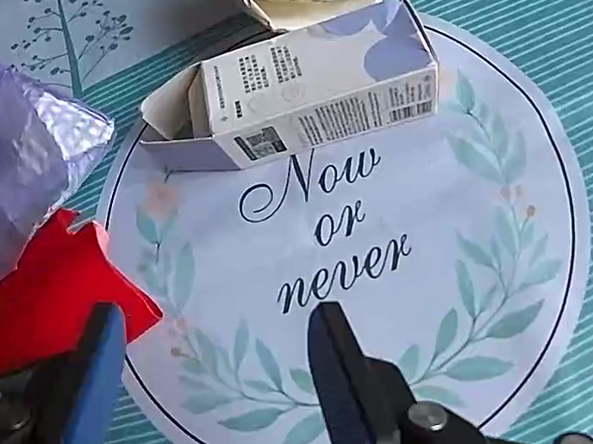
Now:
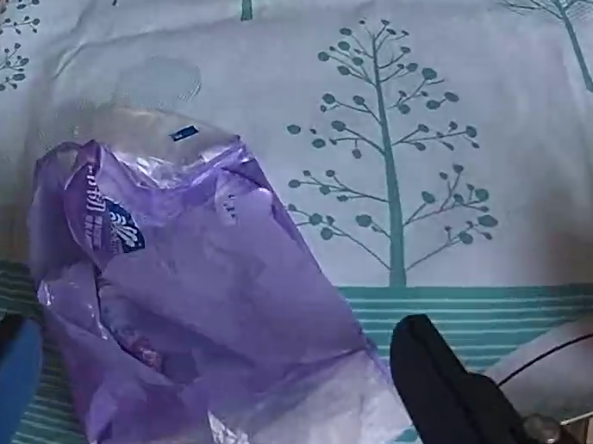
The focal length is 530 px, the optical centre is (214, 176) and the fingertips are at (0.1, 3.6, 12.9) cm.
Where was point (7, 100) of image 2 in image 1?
out of view
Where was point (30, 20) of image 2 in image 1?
out of view
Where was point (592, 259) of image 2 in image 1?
[202, 13]
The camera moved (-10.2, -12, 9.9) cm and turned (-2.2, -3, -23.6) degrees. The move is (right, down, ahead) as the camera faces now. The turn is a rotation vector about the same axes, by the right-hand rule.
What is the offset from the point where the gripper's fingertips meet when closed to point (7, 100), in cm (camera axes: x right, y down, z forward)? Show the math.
Same point in image 1: out of view, so can't triangulate
Depth ≈ 27.9 cm
Right of the camera ≈ -11.7 cm
Down from the camera ≈ -4.3 cm
From the fingertips = (right, down, depth) − fingertips = (-11.7, -4.3, 27.9) − (0.1, 3.6, 12.9) = (-11.8, -7.9, 15.0) cm
Would the fingertips close on that exact spot? no
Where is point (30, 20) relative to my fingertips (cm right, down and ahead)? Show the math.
Same point in image 1: out of view, so can't triangulate
Depth ≈ 30.5 cm
Right of the camera ≈ -11.5 cm
Down from the camera ≈ -9.8 cm
From the fingertips = (right, down, depth) − fingertips = (-11.5, -9.8, 30.5) − (0.1, 3.6, 12.9) = (-11.6, -13.4, 17.6) cm
Would the fingertips close on that exact spot? no
